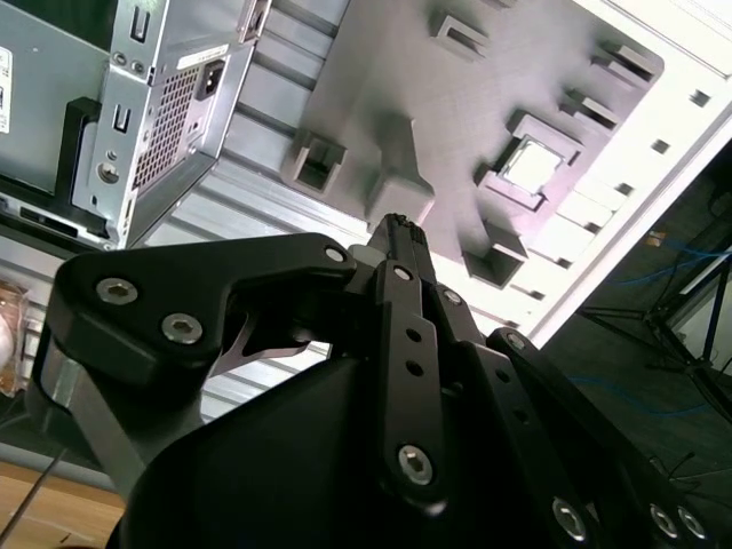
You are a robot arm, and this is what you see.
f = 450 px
I'd like the distance from the camera to the point at (438, 61). Roughly is fine. Spell it out.
Answer:
Three hundred twenty millimetres
Would the point at (133, 365) be more than 53 millimetres from the camera in this shot?
Answer:
Yes
depth of the point at (546, 305)
Roughly is fine. Spell it out.
Answer:
Four hundred thirty-eight millimetres
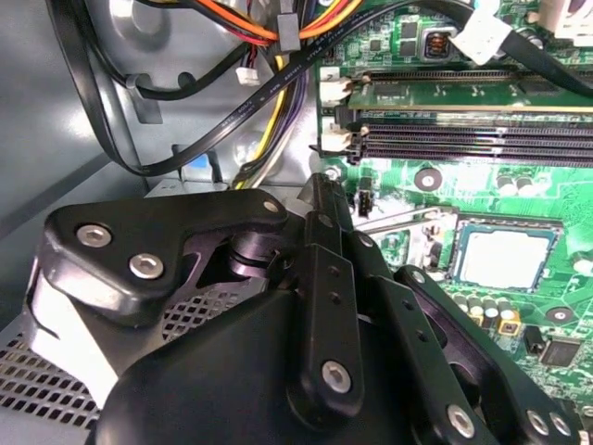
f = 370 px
I'd like the distance from the camera to the point at (416, 178). Roughly is fine. Spell it out.
Answer:
One hundred sixty-six millimetres
Would the point at (439, 319) be more than 50 millimetres from the camera in this shot?
Answer:
Yes
depth of the point at (274, 282)
Roughly is fine. Spell it out.
Answer:
One hundred nine millimetres
